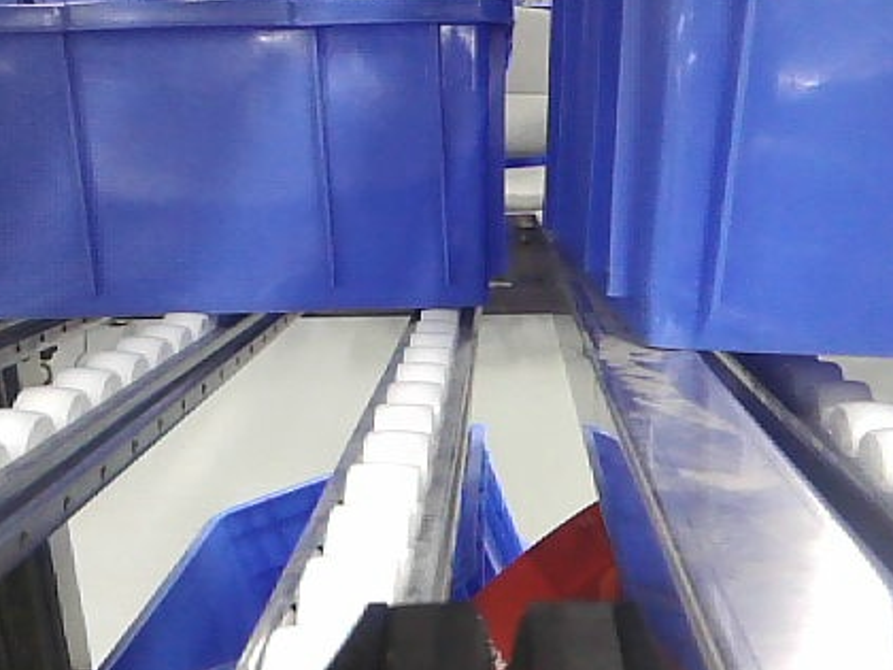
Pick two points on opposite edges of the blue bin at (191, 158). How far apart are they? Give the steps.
True span ≈ 16.9 cm
Edges: (188, 2), (195, 309)
Span in the image = √((195 − 188)² + (309 − 2)²) = 307 px
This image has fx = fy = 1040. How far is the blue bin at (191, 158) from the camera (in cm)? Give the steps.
Distance from the camera = focal length × true span / span in the image = 1040 × 16.9 / 307 = 57.3 cm
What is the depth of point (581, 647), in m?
0.10
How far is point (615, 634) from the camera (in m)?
0.10
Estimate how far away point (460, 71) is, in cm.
57.6
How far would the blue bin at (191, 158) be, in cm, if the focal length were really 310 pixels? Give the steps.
Distance from the camera = focal length × true span / span in the image = 310 × 16.9 / 307 = 17.1 cm
